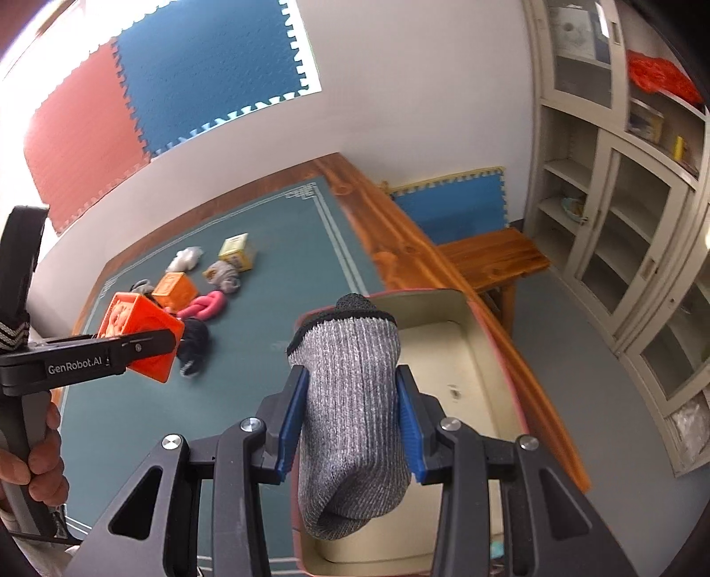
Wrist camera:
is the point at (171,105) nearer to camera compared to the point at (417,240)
No
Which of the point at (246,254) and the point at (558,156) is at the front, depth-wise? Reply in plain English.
That's the point at (246,254).
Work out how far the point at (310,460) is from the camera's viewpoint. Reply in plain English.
It's 9.2 cm away.
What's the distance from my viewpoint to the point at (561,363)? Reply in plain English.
About 88.1 cm from the camera.
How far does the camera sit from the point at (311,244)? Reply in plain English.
Depth: 45.8 cm.
